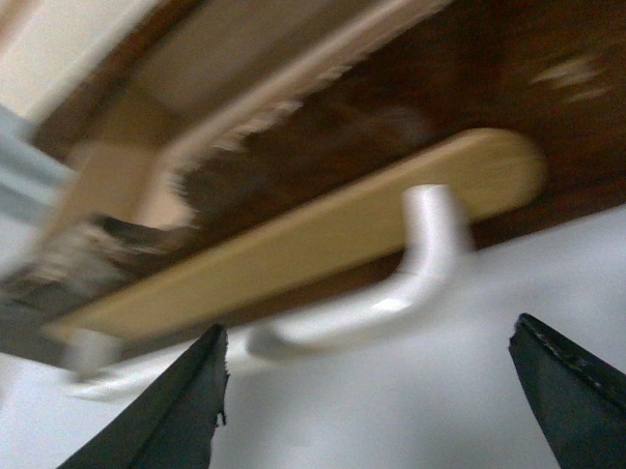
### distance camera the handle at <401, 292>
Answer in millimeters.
108 millimeters

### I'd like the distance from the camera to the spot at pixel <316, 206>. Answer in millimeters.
115 millimeters

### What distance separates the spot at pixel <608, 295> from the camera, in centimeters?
21.6 centimeters

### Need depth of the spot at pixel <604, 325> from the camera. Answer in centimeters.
21.0 centimeters

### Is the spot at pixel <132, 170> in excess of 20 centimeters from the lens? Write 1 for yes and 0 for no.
1

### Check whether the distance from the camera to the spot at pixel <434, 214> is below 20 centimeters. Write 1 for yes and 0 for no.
1

